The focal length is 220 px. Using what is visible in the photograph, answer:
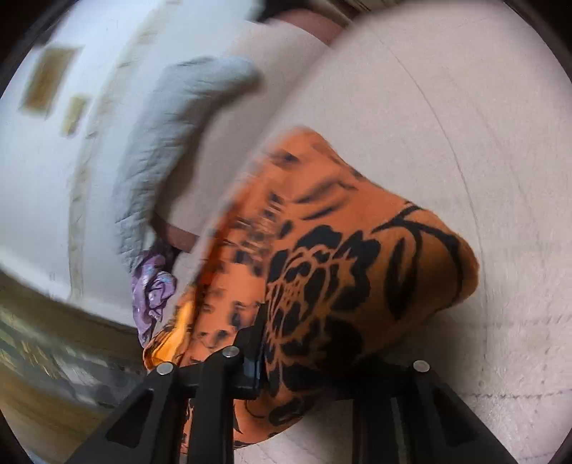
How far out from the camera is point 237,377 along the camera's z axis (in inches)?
2.86

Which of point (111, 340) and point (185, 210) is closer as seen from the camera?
point (185, 210)

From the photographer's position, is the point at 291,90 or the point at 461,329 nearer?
the point at 461,329

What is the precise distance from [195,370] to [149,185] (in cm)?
47.3

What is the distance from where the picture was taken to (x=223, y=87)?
349mm

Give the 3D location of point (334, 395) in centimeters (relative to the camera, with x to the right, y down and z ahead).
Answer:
(1.6, 5.3, 6.7)

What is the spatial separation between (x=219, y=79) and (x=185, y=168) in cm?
21.9

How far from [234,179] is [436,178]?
1.467 ft

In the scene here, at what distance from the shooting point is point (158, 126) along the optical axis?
34.9 centimetres

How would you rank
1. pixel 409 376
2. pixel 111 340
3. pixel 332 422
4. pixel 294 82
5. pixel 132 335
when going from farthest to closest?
pixel 132 335
pixel 111 340
pixel 294 82
pixel 332 422
pixel 409 376

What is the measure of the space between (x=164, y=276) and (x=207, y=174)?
0.294m

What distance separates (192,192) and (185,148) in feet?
0.367

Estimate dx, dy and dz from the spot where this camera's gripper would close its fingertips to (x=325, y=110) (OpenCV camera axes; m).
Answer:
(0.046, -0.227, 0.121)

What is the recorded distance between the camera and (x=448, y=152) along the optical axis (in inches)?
4.22

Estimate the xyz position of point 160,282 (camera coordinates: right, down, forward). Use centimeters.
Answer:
(-34.9, 8.3, 51.8)

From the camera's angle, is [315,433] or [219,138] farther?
[219,138]

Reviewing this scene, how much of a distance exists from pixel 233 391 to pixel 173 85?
540 millimetres

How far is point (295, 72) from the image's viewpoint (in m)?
0.378

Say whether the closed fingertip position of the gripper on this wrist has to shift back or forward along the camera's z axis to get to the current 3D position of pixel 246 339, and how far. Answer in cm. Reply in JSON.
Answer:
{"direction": "back", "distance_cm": 3.8}

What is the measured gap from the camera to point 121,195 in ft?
1.368

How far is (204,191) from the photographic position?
1.609 ft

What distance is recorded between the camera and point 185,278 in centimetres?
48.7

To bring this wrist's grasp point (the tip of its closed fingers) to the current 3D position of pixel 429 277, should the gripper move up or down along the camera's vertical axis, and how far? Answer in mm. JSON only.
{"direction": "up", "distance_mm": 30}

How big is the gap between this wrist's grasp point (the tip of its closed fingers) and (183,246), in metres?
0.527

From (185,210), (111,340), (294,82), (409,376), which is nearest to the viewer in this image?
(409,376)

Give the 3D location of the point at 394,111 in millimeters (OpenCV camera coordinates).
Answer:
(94, -127, 154)

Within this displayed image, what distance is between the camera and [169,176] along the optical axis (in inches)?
17.63
